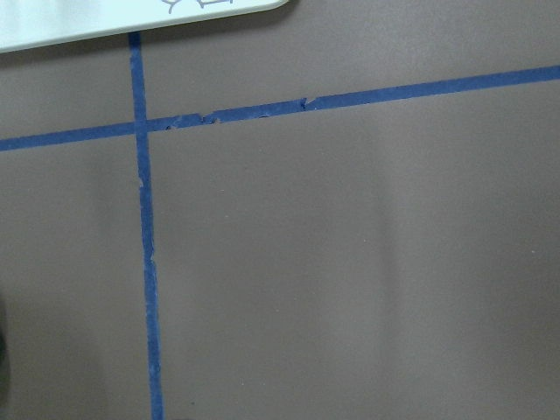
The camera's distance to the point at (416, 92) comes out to 299 millimeters.
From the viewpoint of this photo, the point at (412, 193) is 294 millimeters away.
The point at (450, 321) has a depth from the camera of 285 millimeters.
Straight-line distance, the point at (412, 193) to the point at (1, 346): 343 millimeters.
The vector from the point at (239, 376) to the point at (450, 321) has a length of 157 millimeters.
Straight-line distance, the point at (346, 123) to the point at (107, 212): 198 millimeters.
